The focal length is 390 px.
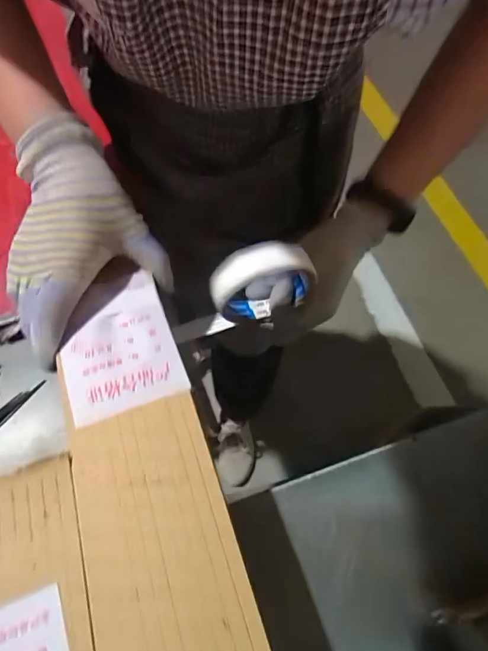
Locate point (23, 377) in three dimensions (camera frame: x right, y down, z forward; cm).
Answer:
(-70.2, 16.7, 124.1)

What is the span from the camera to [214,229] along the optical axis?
427 millimetres

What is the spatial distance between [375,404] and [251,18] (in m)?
1.214

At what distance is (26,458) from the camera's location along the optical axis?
3.608 feet

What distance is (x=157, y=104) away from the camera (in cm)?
38.2

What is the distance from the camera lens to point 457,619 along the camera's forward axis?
246 millimetres

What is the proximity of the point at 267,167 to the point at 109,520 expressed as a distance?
13.46 inches

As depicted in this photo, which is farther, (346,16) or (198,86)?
(198,86)

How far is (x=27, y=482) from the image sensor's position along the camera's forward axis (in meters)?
0.228

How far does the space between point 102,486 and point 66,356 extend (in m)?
0.092

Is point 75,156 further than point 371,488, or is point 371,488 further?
point 371,488

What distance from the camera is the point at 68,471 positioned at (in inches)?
9.15

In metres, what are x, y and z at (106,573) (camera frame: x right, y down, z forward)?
(-0.074, 0.133, 0.209)

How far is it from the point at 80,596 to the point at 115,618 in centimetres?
2.2

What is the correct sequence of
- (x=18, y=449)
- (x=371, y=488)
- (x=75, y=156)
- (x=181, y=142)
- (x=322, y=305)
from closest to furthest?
(x=75, y=156) < (x=371, y=488) < (x=322, y=305) < (x=181, y=142) < (x=18, y=449)

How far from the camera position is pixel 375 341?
1.357 m

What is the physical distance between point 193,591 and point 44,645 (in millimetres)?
76

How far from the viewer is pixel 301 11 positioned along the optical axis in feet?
0.683

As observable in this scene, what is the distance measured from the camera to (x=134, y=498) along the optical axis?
8.95 inches

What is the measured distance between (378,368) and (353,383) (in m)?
0.104

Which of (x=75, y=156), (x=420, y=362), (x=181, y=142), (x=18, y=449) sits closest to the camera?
(x=75, y=156)

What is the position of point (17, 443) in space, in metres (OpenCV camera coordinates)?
(-0.654, 0.340, 1.124)
